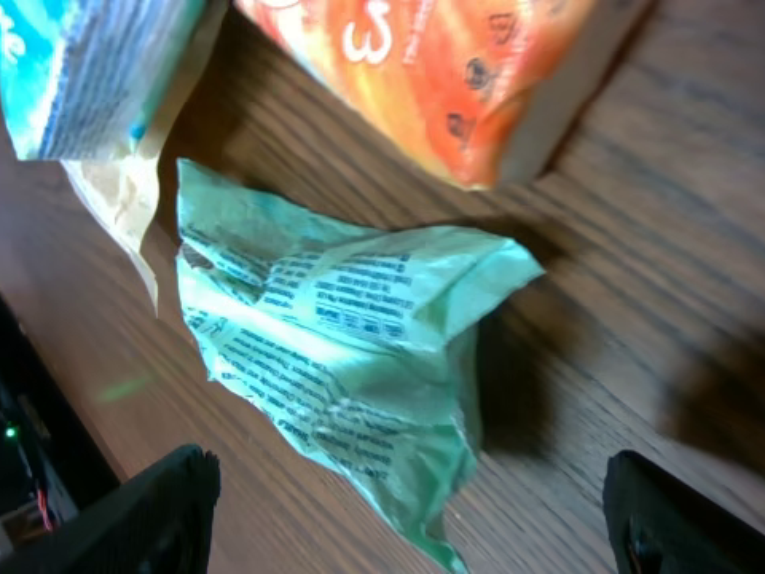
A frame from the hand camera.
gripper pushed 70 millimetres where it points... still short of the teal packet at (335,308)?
no

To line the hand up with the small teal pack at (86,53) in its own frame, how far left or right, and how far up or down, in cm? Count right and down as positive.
(-7.0, -7.1)

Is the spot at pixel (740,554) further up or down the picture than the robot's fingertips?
down

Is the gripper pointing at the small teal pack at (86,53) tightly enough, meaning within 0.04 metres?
no

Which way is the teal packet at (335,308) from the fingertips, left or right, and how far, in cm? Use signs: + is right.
-1.9

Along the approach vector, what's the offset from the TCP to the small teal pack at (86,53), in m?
0.046

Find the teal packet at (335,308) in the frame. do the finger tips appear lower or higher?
lower

